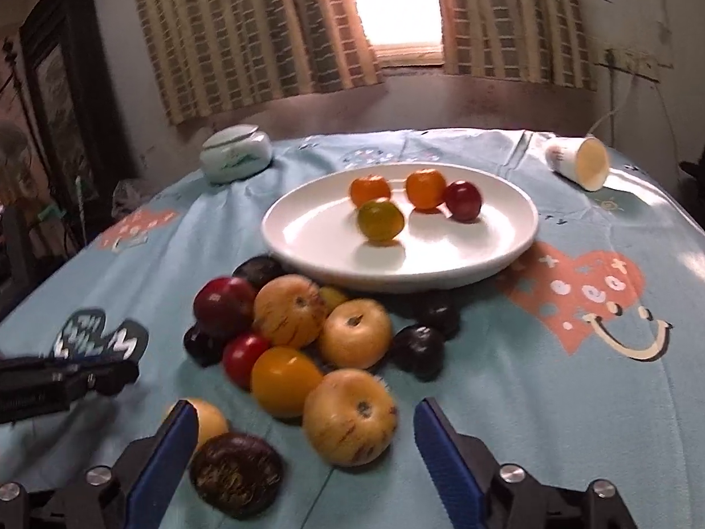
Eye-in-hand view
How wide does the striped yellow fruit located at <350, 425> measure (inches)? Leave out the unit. 1.7
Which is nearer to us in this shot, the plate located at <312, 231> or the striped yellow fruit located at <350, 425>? striped yellow fruit
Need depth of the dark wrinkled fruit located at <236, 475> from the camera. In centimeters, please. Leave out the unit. 14.3
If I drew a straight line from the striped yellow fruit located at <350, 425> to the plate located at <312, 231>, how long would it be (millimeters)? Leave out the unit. 238
